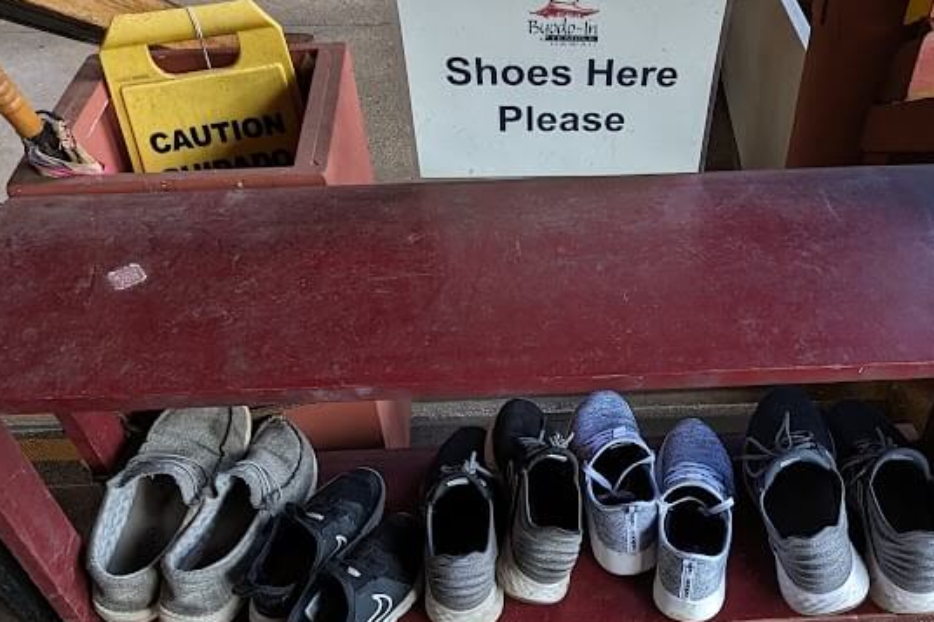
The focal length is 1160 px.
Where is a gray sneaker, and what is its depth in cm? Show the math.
Location: (802, 504)
Endpoints: (774, 389), (830, 612)
Apparent size = √((830 − 774)² + (612 − 389)²) = 230 px
Physical size ≈ 26.2 cm
Depth = focal length × physical size / apparent size = 1160 × 26.2 / 230 = 132.1 cm
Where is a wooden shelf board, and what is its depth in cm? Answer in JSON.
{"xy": [502, 297], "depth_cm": 107.4}
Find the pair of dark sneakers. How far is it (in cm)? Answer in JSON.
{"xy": [333, 581], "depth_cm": 122.7}
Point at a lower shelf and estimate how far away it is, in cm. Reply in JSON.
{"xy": [530, 619], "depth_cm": 130.4}
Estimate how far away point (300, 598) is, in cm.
122.0
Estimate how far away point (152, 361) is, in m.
1.019
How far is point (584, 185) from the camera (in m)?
1.189
